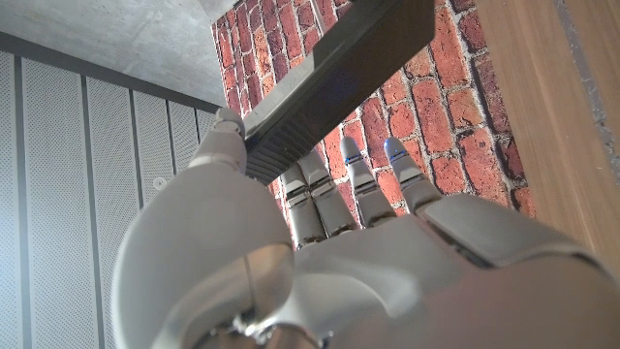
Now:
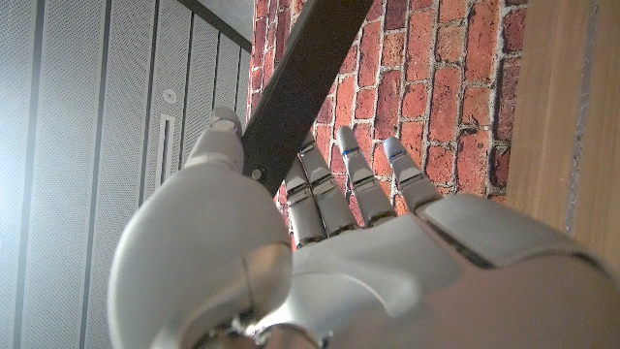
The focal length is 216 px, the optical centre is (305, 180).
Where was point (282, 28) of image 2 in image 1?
[253, 92]
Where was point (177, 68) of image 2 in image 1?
[162, 155]
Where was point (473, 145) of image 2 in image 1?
[475, 146]
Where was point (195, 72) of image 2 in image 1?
[180, 153]
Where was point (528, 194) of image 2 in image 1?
[559, 184]
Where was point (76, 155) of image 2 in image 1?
[74, 277]
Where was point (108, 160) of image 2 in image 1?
[109, 270]
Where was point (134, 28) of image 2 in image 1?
[114, 133]
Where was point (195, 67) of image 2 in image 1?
[179, 148]
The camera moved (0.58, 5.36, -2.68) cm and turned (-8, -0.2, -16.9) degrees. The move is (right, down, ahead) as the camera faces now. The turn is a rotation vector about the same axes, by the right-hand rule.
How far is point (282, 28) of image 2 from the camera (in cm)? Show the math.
Match in image 1: (253, 92)
Lens distortion: small, but non-square pixels can throw off triangulation
Depth by eye ≈ 82.0 cm
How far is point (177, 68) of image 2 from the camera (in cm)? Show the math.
Match in image 1: (162, 155)
Lens distortion: small, but non-square pixels can throw off triangulation
Depth by eye ≈ 128.4 cm
